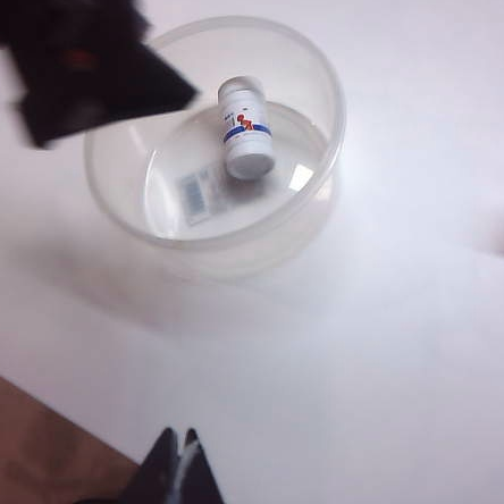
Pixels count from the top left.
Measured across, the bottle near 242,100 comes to 1.1 in.
